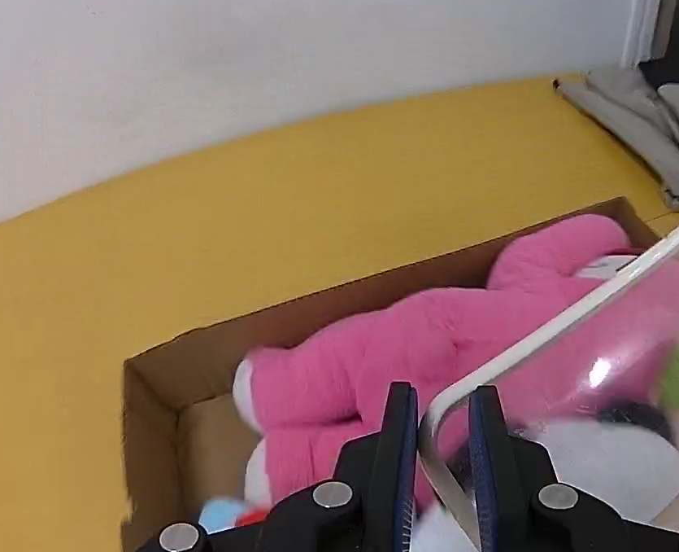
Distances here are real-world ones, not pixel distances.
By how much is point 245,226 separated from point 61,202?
0.33 m

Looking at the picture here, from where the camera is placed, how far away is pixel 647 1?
2.297ft

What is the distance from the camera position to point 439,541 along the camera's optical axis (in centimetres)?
20.7

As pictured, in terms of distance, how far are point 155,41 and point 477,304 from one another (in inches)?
20.88

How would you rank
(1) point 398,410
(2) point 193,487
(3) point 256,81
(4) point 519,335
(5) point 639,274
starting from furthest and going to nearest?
1. (3) point 256,81
2. (2) point 193,487
3. (4) point 519,335
4. (5) point 639,274
5. (1) point 398,410

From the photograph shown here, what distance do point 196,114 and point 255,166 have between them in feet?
0.40

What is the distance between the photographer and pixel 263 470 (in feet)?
0.97

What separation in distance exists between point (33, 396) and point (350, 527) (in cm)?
47.6

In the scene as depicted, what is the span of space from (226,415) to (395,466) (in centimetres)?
31.7

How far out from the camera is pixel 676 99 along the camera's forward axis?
1.886 feet

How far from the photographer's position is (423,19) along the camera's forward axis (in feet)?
2.15

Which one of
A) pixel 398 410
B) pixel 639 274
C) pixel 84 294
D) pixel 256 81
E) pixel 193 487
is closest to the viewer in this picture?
pixel 398 410

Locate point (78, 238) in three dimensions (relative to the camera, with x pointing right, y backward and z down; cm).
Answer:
(-34.4, -58.8, -4.5)

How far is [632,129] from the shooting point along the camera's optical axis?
57.9 cm

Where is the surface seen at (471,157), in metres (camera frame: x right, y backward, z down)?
(0.166, -0.614, -0.153)

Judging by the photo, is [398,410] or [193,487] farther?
[193,487]

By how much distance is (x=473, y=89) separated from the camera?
2.469 feet

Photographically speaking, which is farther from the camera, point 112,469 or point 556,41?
point 556,41

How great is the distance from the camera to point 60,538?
1.056ft

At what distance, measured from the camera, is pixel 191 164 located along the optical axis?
0.67 meters

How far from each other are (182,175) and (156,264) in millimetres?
170

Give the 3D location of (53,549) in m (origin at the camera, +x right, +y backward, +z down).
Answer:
(-0.247, -0.315, 0.218)

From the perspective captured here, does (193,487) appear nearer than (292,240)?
Yes
